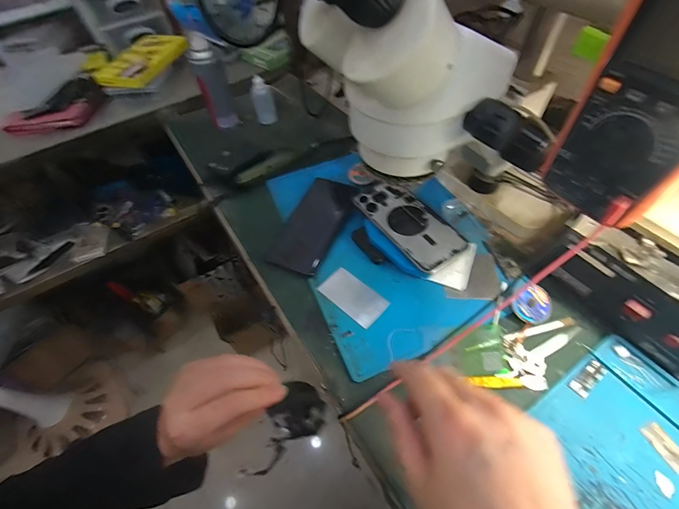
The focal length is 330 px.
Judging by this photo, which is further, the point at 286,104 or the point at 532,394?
the point at 286,104

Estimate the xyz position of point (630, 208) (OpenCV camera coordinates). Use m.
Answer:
(0.226, -0.036, 0.254)

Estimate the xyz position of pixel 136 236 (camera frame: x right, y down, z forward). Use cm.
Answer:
(-49.5, -4.3, 79.6)

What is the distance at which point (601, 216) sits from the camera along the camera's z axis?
27.2 cm

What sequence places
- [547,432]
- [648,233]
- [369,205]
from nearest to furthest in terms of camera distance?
[547,432]
[648,233]
[369,205]

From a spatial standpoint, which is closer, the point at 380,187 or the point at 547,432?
the point at 547,432

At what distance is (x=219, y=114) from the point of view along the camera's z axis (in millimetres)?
634

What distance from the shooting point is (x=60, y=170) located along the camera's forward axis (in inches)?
34.54

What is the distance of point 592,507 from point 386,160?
1.123 ft

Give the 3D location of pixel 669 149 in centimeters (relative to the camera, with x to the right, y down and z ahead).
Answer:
(21.8, -6.9, 21.6)

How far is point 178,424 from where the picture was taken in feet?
0.836

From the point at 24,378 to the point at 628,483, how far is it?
142.4 centimetres

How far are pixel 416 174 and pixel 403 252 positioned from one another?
0.401ft

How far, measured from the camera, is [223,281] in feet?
3.801

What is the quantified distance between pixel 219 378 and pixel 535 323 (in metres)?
0.332

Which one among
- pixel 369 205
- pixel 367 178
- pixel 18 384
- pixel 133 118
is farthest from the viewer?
pixel 18 384

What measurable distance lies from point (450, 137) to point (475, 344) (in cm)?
21.9

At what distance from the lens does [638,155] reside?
0.776 feet

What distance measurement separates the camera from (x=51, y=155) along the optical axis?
1.994 feet

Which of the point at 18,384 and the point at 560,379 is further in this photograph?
the point at 18,384

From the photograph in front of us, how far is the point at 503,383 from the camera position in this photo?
1.094 ft

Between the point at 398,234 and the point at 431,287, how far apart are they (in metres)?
0.079

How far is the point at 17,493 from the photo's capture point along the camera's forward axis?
0.292 meters
